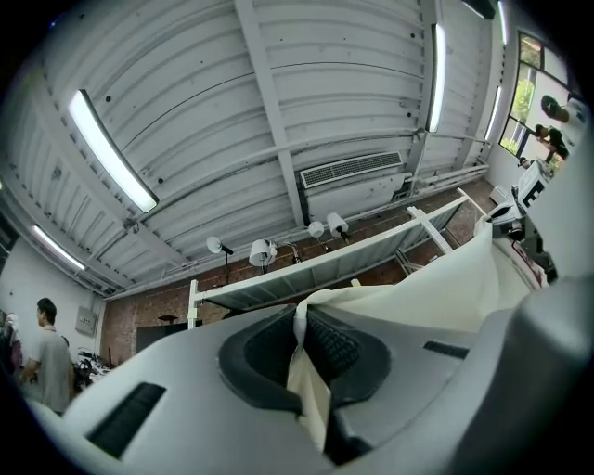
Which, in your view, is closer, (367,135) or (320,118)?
(320,118)

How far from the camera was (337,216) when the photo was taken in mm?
1162

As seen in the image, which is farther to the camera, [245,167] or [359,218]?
[359,218]

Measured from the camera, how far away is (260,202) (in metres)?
1.635

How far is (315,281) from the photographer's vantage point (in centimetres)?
123.3

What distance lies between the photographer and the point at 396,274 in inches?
50.81

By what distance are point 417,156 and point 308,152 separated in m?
1.612

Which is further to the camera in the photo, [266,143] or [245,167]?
[245,167]

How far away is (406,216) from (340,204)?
1114 millimetres

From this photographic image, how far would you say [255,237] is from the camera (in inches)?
81.39

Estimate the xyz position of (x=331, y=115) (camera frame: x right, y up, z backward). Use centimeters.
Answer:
(33.6, 116.5, -105.9)

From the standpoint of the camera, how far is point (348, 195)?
1.479 meters

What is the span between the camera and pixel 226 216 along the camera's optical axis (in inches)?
64.47

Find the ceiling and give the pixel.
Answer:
[277, 93]

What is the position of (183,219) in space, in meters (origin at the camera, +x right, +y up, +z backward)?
(-1.405, 0.229, -1.457)

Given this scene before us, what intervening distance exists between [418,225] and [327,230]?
1.044 metres

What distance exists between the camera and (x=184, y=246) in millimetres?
1764

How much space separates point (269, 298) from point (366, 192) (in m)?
1.573
